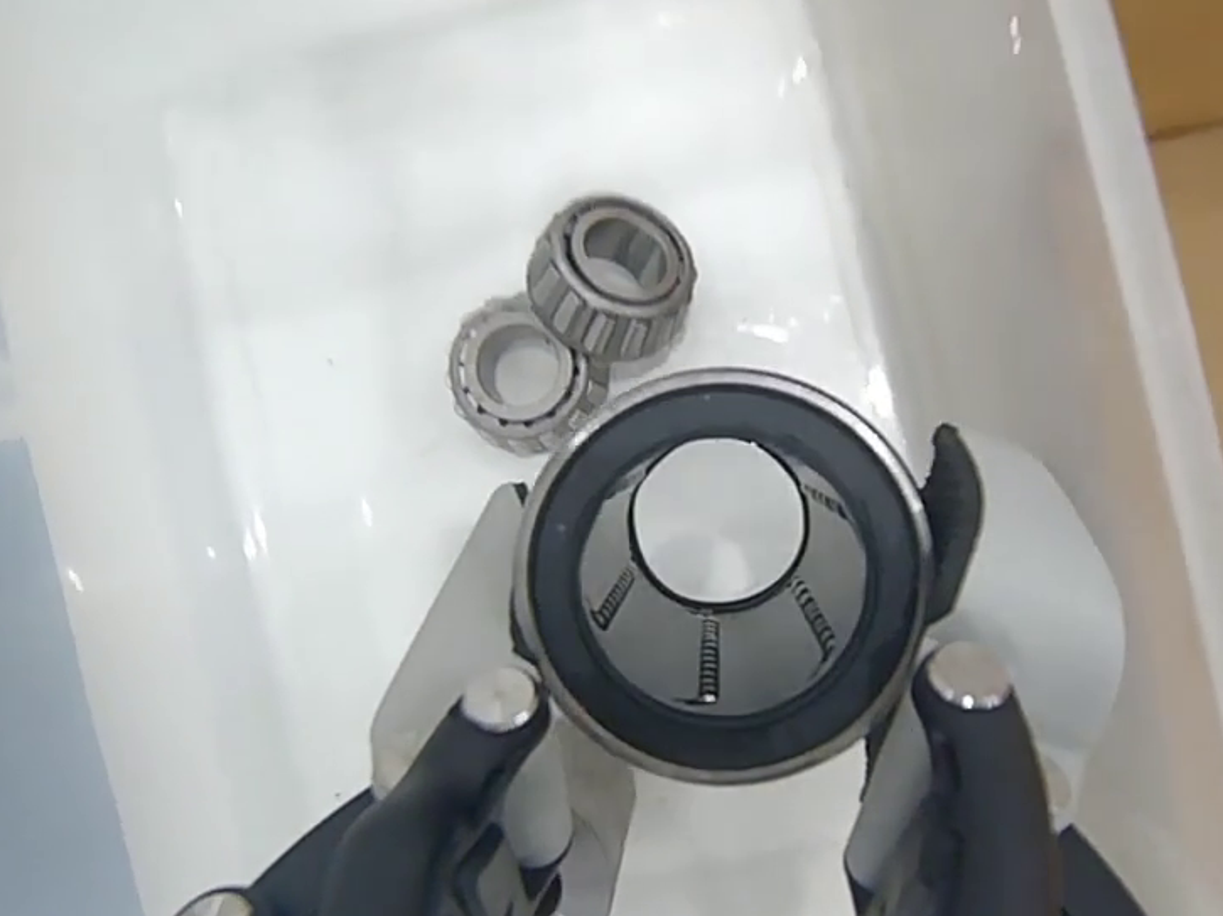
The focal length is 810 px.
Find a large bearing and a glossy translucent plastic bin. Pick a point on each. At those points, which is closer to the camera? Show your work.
Large bearing: at (614, 264), depth ≈ 18.2 cm
Glossy translucent plastic bin: at (142, 189), depth ≈ 20.2 cm
Compare the depths: 18.2 < 20.2
Closer: large bearing
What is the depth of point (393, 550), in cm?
20.1
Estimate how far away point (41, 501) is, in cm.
20.3
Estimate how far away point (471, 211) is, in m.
0.20
